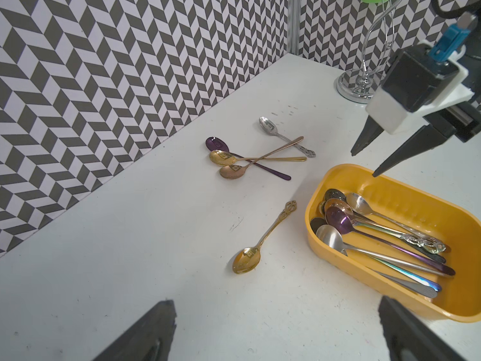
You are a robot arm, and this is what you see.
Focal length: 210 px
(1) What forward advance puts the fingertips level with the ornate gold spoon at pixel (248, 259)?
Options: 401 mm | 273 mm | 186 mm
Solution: 186 mm
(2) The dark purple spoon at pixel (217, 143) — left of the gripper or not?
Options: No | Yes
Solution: Yes
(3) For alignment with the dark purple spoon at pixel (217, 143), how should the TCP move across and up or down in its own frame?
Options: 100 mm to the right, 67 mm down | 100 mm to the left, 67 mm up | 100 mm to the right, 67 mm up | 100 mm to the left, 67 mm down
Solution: 100 mm to the left, 67 mm down
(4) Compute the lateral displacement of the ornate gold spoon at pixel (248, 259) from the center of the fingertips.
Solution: 20 mm to the left.
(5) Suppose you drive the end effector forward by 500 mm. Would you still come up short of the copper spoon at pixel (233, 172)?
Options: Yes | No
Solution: No
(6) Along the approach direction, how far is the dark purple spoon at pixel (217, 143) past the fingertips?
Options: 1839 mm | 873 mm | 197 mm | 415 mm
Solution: 415 mm
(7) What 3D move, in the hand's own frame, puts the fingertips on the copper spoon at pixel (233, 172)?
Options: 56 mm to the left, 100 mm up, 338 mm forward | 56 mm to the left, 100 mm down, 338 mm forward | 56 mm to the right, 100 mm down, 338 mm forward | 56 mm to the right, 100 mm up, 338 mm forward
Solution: 56 mm to the left, 100 mm down, 338 mm forward
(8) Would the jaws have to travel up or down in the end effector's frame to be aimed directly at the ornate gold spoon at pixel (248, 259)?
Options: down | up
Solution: down
